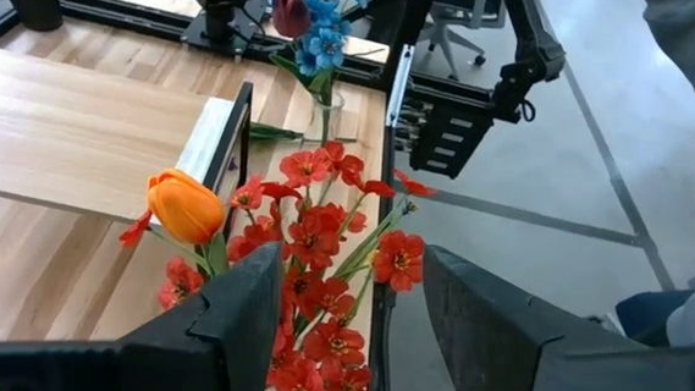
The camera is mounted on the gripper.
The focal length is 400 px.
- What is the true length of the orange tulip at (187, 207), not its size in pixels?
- approximately 0.044 m
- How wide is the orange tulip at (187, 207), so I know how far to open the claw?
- approximately 0.029 m
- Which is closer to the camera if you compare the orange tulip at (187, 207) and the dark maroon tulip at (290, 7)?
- the orange tulip
